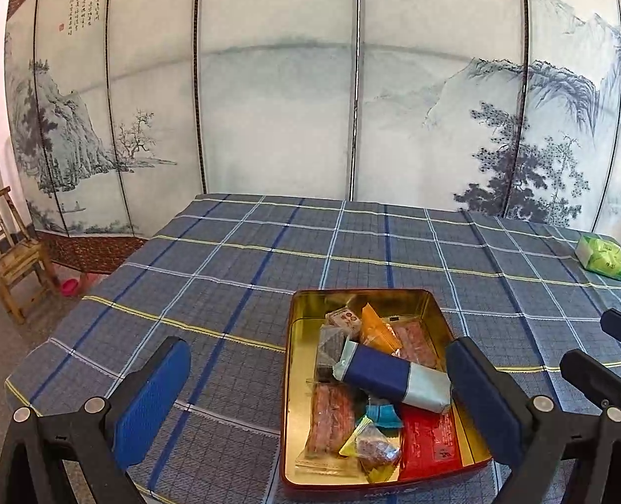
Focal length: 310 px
**Say the depth of the blue plaid cloth seen at column 232, row 291.**
The scene depth at the blue plaid cloth seen at column 232, row 291 is 442 millimeters.

**For pixel column 178, row 107 and the red packet seen at column 430, row 444, how much farther from the camera is the first?**
The range offset of pixel column 178, row 107 beyond the red packet seen at column 430, row 444 is 650 millimeters.

**please estimate depth for the painted folding screen seen at column 281, row 88**
The painted folding screen seen at column 281, row 88 sits 784 millimeters from the camera.

**What's the camera-distance offset of pixel column 569, row 329 beyond pixel column 527, row 372?**
The depth of pixel column 569, row 329 exceeds that of pixel column 527, row 372 by 50 millimeters.

**Which is closer to where the photo was taken from, pixel column 401, row 229 or pixel column 561, row 400?**
When pixel column 401, row 229 and pixel column 561, row 400 are compared by distance to the camera, the closer is pixel column 561, row 400.

**camera to pixel column 420, row 11 distance pls**
Seen from the camera, pixel column 420, row 11 lies at a depth of 596 millimeters.

**please estimate depth for pixel column 515, row 394**
From the viewpoint of this photo, pixel column 515, row 394 is 65 millimeters away.

**Measure the blue plaid cloth seen at column 232, row 291 to pixel column 515, row 394, straight line.**
Going straight from the blue plaid cloth seen at column 232, row 291 to pixel column 515, row 394 covers 416 millimeters.

